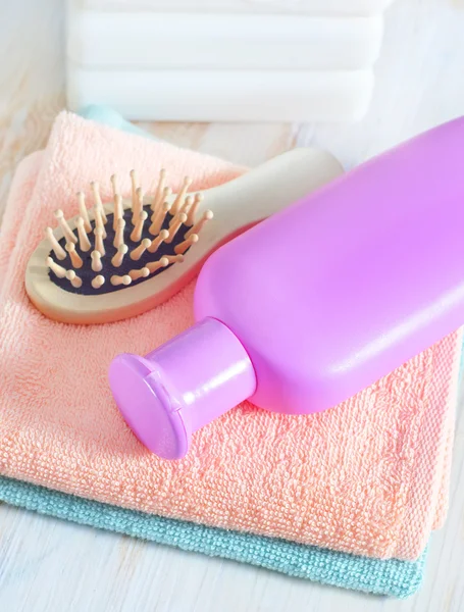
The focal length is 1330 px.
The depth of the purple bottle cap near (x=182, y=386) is 19.9 inches.
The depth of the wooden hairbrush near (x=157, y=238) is 21.9 inches.
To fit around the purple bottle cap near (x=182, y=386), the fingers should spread 1.3 inches.
